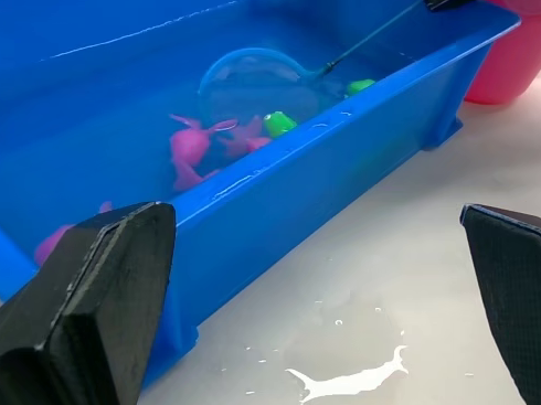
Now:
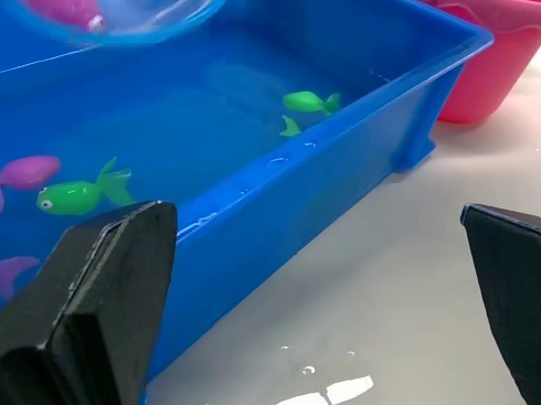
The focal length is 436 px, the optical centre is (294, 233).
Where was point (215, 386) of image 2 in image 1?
[257, 338]
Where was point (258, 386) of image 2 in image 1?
[295, 339]
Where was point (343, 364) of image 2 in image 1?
[372, 323]
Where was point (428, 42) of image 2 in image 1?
[457, 25]
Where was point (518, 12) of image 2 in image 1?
out of view
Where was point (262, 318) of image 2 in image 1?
[298, 280]
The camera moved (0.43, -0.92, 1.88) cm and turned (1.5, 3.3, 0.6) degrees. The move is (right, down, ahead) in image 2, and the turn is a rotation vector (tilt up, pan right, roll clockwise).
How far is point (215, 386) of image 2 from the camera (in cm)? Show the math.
In image 1: (257, 338)
Lens distortion: small
With the camera's turn undone = (257, 338) rotated by (-1.5, -3.3, -0.6) degrees = (232, 351)
Parallax in y = 351 − 386 = -35 px
Pixels from centre = 351 − 233 = 118 px
Depth = (focal length × move down − pixels from centre × move ahead) ÷ parallax = (436 × (-0.92) − 118 × 1.88) ÷ (-35) = (-401.12 − 221.84) ÷ (-35) = -622.96 ÷ (-35) = 17.8 cm
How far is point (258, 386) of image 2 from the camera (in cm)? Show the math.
In image 1: (295, 339)
Lens distortion: small
With the camera's turn undone = (295, 339) rotated by (-1.5, -3.3, -0.6) degrees = (271, 351)
Parallax in y = 351 − 386 = -35 px
Pixels from centre = 351 − 233 = 118 px
Depth = (focal length × move down − pixels from centre × move ahead) ÷ parallax = (436 × (-0.92) − 118 × 1.88) ÷ (-35) = (-401.12 − 221.84) ÷ (-35) = -622.96 ÷ (-35) = 17.8 cm
